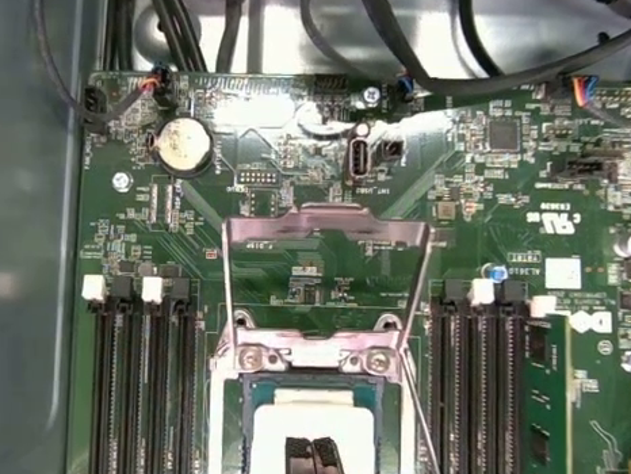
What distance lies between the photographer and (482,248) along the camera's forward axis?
0.208 metres

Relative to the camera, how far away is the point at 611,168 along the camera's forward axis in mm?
211

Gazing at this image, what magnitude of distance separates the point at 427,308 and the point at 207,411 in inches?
3.54

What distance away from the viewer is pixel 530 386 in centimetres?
19.3

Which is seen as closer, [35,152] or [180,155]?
[35,152]

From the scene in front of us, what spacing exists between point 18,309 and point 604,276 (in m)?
0.208

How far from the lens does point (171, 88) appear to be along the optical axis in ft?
0.650

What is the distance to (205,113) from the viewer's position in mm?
205

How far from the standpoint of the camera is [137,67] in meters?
0.221

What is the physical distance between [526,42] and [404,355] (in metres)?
0.140

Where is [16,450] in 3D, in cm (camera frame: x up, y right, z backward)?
(-6.7, -9.3, -16.0)

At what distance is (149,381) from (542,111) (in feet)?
0.596

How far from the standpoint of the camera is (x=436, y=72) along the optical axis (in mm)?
226

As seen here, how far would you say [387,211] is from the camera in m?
0.207

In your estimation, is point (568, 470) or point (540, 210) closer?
point (568, 470)

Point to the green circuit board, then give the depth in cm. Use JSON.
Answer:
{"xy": [470, 222], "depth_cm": 20.8}

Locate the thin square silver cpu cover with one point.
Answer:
[322, 222]

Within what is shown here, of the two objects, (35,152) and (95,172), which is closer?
(35,152)

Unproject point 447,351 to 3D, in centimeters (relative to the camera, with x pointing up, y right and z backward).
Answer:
(-4.2, 4.8, -20.0)
